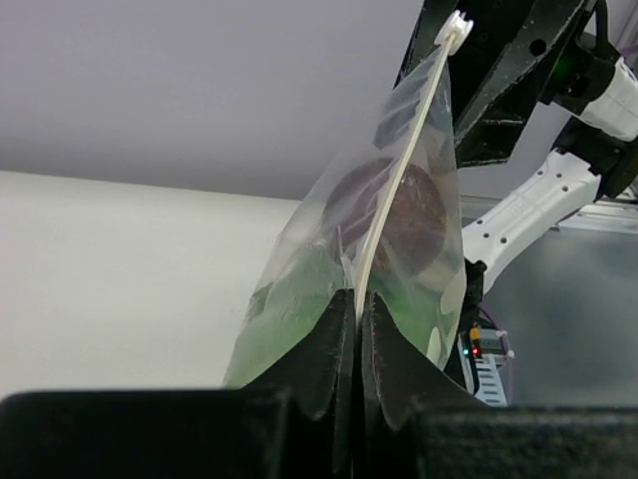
Relative to the spot at pixel x=553, y=99, the spot at pixel x=12, y=148 is further back by 0.436 metres.
Of the spot at pixel x=623, y=314 and the spot at pixel x=29, y=157, the more distant from the viewpoint is the spot at pixel x=29, y=157.
The actual distance between the spot at pixel x=531, y=372 and the spot at pixel x=12, y=148 is close to 0.834 metres.
The scene depth at the spot at pixel x=531, y=372 is 0.621 metres.
Relative to the camera, the spot at pixel x=120, y=162 sits at a depth of 0.830 metres.
The 3D distance between the spot at pixel x=553, y=99 and the spot at pixel x=623, y=314 comes to 0.480 metres.
The spot at pixel x=285, y=198 and the spot at pixel x=29, y=157 sit about 0.409 metres from each other.
The spot at pixel x=285, y=198 appears at a camera distance of 0.872 metres.
